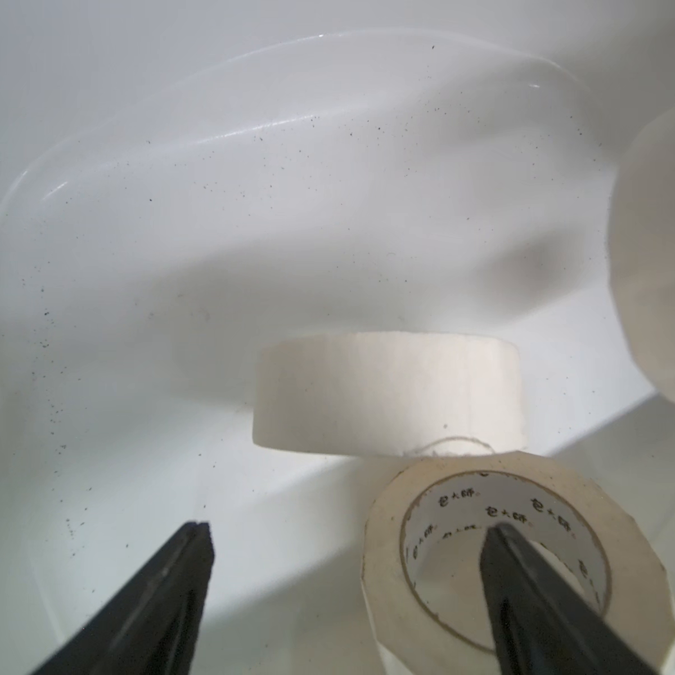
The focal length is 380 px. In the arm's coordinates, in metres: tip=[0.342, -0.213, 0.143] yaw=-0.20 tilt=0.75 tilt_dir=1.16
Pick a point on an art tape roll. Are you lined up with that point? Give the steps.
Art tape roll: at (411, 395)
Spot straight below the gripper: (316, 485)
Error right in the picture ~ 0.018 m
Error up in the picture ~ 0.035 m
Picture right, in the arm's axes = (cos(yaw), sin(yaw)) = (cos(-0.20), sin(-0.20)) = (0.980, -0.199)
Picture up, in the arm's axes = (-sin(yaw), cos(yaw)) = (0.199, 0.980)
Move = error right * picture right + error up * picture up = 0.018 * (0.980, -0.199) + 0.035 * (0.199, 0.980) = (0.025, 0.031) m
New position = tip + move = (0.342, -0.213) + (0.025, 0.031) = (0.367, -0.182) m
Distance to move = sqrt(0.025**2 + 0.031**2) = 0.040 m
Lined up (within 0.02 m)? 0.040 >= 0.02, so no
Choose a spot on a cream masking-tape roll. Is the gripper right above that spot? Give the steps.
Cream masking-tape roll: at (449, 498)
Spot straight below the gripper: (316, 485)
Error right in the picture ~ 0.064 m
Error up in the picture ~ -0.004 m
Picture right, in the arm's axes = (cos(yaw), sin(yaw)) = (cos(-0.20), sin(-0.20)) = (0.980, -0.199)
Picture up, in the arm's axes = (-sin(yaw), cos(yaw)) = (0.199, 0.980)
Move = error right * picture right + error up * picture up = 0.064 * (0.980, -0.199) + (-0.004) * (0.199, 0.980) = (0.062, -0.017) m
New position = tip + move = (0.342, -0.213) + (0.062, -0.017) = (0.404, -0.230) m
Distance to move = sqrt(0.062**2 + (-0.017)**2) = 0.064 m
Lined up (within 0.02 m)? 0.064 >= 0.02, so no
